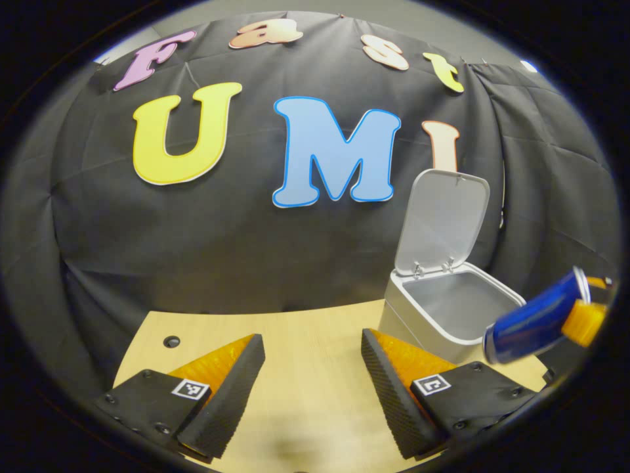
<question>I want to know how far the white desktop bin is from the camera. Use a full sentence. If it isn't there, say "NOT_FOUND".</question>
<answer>The white desktop bin is at a depth of 26.0 cm.</answer>
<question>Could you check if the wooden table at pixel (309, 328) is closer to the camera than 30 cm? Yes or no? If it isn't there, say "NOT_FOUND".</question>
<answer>no</answer>
